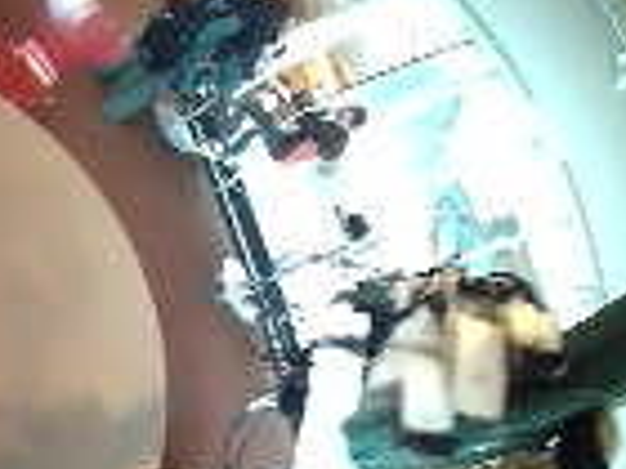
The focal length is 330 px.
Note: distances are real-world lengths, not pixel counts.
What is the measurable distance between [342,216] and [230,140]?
1.284 metres

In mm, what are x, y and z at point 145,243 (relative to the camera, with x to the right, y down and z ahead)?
(-1012, 20, 1904)

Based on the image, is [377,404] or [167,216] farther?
[167,216]

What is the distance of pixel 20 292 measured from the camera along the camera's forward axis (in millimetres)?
328

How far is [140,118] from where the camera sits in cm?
262.3

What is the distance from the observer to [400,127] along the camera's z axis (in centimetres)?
420.2

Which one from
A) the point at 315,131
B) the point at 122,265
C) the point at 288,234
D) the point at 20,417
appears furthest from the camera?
the point at 288,234

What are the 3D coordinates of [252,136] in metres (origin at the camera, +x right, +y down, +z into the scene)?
(-0.522, -0.941, 3.208)

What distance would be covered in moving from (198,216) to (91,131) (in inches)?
46.91

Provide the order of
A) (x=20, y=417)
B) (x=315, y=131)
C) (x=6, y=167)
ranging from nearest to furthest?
(x=20, y=417) → (x=6, y=167) → (x=315, y=131)

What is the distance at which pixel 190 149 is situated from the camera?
3.122 meters

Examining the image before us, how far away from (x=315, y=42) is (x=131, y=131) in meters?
3.042

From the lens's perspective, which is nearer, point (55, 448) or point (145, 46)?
point (55, 448)

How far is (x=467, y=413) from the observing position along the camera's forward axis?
3.70 inches

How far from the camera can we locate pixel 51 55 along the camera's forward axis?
3.242ft

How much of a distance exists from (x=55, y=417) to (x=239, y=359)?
7.480ft

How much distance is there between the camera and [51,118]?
1546 millimetres

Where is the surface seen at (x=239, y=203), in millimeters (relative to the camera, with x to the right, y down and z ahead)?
(-719, -330, 3399)

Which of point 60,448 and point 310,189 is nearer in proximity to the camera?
point 60,448

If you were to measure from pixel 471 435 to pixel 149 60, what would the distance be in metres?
2.681

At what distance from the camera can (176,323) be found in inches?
73.32

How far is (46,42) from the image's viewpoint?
3.166 feet

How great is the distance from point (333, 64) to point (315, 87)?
394 millimetres
